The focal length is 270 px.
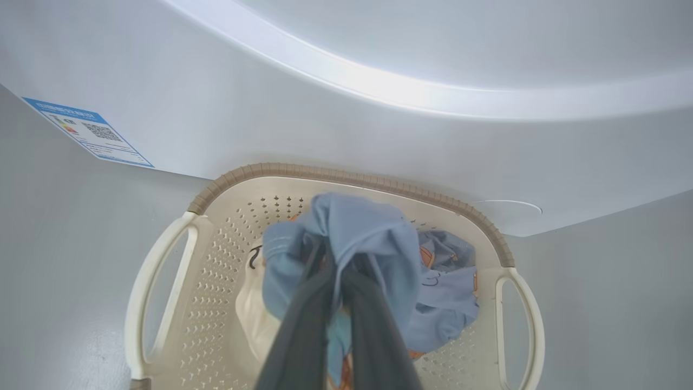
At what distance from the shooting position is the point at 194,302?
208 millimetres

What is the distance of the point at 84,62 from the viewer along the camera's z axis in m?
0.153

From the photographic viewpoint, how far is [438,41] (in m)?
0.134

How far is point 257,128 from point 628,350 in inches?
22.91

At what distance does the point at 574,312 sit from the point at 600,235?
5.86 inches

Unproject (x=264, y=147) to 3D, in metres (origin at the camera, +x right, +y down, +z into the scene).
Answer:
(-0.070, -0.035, 0.228)

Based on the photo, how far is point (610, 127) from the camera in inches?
5.96

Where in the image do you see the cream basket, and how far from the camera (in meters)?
(347, 176), 0.242 meters

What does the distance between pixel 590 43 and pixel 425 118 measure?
0.282 ft

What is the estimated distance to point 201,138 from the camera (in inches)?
8.95

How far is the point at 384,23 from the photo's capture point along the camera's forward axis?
0.424ft

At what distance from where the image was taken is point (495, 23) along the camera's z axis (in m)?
0.122

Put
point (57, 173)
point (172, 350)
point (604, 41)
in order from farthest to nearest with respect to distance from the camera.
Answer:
1. point (57, 173)
2. point (172, 350)
3. point (604, 41)

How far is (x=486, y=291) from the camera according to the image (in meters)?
0.248

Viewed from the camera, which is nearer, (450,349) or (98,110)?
(98,110)

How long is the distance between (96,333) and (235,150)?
0.816ft

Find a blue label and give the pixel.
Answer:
(89,132)

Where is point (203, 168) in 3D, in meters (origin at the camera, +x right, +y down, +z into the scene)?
(-0.155, -0.023, 0.289)

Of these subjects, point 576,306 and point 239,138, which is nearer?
point 239,138
